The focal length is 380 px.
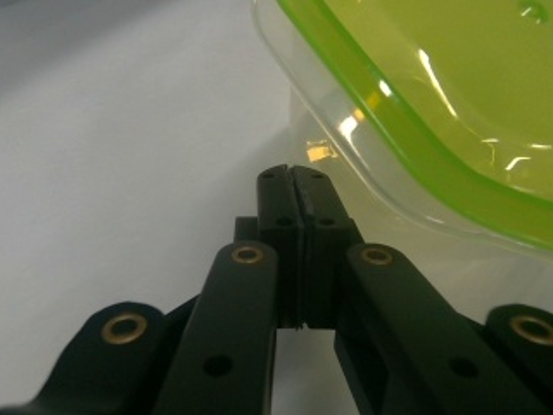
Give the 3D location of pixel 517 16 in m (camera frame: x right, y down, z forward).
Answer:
(0.106, -0.084, 0.167)

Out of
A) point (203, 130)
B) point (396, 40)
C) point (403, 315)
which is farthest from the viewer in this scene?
point (396, 40)

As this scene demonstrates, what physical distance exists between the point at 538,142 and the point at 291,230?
0.361 feet

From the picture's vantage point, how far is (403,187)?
11.8 cm

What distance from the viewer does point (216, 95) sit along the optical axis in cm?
13.6

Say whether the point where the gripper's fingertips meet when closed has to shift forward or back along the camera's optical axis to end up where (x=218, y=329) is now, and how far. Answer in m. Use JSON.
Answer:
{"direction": "back", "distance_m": 0.053}

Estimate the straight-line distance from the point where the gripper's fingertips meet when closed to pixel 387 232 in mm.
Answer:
28

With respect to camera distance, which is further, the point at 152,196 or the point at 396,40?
the point at 396,40

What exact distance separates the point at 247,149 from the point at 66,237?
0.209ft

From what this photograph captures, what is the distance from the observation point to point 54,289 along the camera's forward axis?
0.106 m

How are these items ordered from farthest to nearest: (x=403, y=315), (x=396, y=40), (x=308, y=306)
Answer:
(x=396, y=40), (x=308, y=306), (x=403, y=315)

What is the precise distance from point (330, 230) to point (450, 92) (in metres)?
0.095

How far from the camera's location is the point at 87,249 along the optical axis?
0.364 feet

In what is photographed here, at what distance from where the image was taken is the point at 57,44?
137 mm

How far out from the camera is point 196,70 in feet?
0.455

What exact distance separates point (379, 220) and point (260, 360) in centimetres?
7.3

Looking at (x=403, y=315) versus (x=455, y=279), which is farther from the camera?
(x=455, y=279)

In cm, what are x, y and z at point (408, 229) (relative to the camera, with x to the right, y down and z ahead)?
(4.0, 0.7, 11.5)

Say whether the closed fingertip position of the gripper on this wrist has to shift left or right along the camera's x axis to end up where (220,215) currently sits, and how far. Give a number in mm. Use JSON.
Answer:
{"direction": "left", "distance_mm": 24}

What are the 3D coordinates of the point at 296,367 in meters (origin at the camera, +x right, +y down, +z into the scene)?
(0.005, 0.045, 0.105)

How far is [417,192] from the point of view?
11.7cm

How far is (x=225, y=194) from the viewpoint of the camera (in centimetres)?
12.2

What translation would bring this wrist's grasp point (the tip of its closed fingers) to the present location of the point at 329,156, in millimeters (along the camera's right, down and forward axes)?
(11, -19, 11)

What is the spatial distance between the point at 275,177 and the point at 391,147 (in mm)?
40

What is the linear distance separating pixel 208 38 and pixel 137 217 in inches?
3.00

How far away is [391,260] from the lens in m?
0.079

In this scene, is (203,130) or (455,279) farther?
(203,130)
